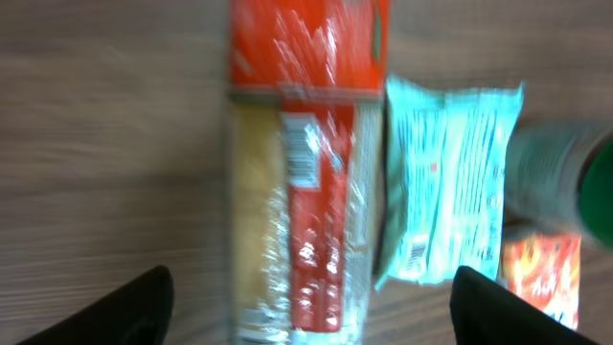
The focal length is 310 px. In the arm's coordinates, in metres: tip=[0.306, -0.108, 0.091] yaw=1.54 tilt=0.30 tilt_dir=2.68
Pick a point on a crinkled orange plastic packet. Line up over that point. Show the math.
Crinkled orange plastic packet: pixel (541, 258)
Going straight down, the gripper lands at: (288, 212)
Error right in the image ≈ 0.168 m
Error up in the image ≈ -0.041 m
Image right, in the arm's axes = (cos(yaw), sin(yaw)) = (cos(1.54), sin(1.54)) = (0.031, 1.000)
Image up, in the arm's axes = (-sin(yaw), cos(yaw)) = (-1.000, 0.031)
Move = error right × image right + error up × image up = 0.168 × (0.031, 1.000) + (-0.041) × (-1.000, 0.031) = (0.046, 0.167) m
Goal = tip + move = (0.306, -0.108) + (0.046, 0.167) = (0.352, 0.059) m
Length of the move = √(0.046² + 0.167²) = 0.173 m
Already lined up (within 0.02 m)? 0.173 ≥ 0.02, so no
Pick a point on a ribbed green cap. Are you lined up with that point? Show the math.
Ribbed green cap: pixel (597, 186)
Going straight down, the gripper lands at: (288, 212)
Error right in the image ≈ 0.142 m
Error up in the image ≈ 0.019 m
Image right, in the arm's axes = (cos(yaw), sin(yaw)) = (cos(1.54), sin(1.54)) = (0.031, 1.000)
Image up, in the arm's axes = (-sin(yaw), cos(yaw)) = (-1.000, 0.031)
Move = error right × image right + error up × image up = 0.142 × (0.031, 1.000) + 0.019 × (-1.000, 0.031) = (-0.015, 0.143) m
Goal = tip + move = (0.306, -0.108) + (-0.015, 0.143) = (0.291, 0.035) m
Length of the move = √((-0.015)² + 0.143²) = 0.144 m
Lined up (within 0.02 m)? 0.144 ≥ 0.02, so no
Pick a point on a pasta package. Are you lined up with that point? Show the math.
Pasta package: pixel (309, 44)
Going straight down, the gripper lands at: (288, 212)
Error right in the image ≈ 0.012 m
Error up in the image ≈ 0.086 m
Image right, in the arm's axes = (cos(yaw), sin(yaw)) = (cos(1.54), sin(1.54)) = (0.031, 1.000)
Image up, in the arm's axes = (-sin(yaw), cos(yaw)) = (-1.000, 0.031)
Move = error right × image right + error up × image up = 0.012 × (0.031, 1.000) + 0.086 × (-1.000, 0.031) = (-0.086, 0.015) m
Goal = tip + move = (0.306, -0.108) + (-0.086, 0.015) = (0.220, -0.093) m
Length of the move = √((-0.086)² + 0.015²) = 0.087 m
Lined up (within 0.02 m)? 0.087 ≥ 0.02, so no
